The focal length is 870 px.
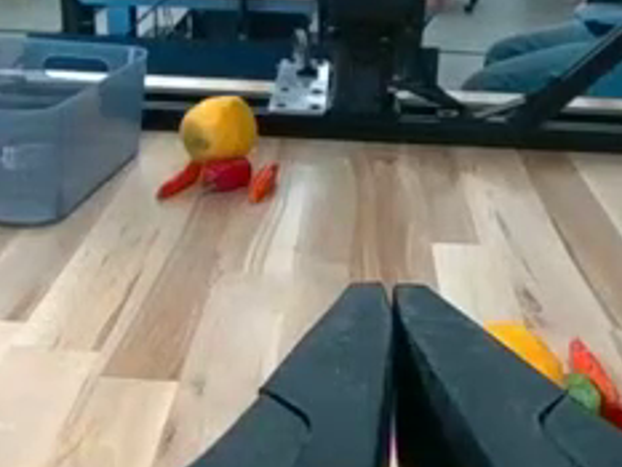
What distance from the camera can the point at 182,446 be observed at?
0.38 meters

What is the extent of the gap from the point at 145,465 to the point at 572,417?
0.32m

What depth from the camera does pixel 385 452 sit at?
7.1 centimetres

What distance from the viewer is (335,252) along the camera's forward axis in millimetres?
557

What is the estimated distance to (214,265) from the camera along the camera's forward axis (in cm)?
53.1

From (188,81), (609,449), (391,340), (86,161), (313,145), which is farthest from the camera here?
(188,81)

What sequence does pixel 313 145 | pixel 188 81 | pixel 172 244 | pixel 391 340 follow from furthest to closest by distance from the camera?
pixel 188 81, pixel 313 145, pixel 172 244, pixel 391 340

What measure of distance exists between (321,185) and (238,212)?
0.270 feet

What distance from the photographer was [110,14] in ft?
5.91

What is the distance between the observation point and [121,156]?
0.67m

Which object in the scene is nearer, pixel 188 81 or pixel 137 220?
pixel 137 220

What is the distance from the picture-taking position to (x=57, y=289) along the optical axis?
0.50 metres

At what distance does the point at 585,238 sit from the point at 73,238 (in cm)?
34.1

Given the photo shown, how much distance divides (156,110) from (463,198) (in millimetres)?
293

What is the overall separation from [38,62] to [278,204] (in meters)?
0.23

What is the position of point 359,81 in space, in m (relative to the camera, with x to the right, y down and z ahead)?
(0.042, -0.133, 0.748)

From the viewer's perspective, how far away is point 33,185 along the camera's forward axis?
0.56 m

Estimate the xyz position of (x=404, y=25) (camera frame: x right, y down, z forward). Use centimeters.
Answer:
(7.9, -17.6, 72.0)

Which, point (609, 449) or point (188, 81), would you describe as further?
point (188, 81)

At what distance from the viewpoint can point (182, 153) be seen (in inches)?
27.96

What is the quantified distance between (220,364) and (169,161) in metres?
0.30

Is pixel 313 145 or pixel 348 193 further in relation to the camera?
pixel 313 145

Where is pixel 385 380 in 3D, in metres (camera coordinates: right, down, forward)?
(0.007, 0.013, 0.078)
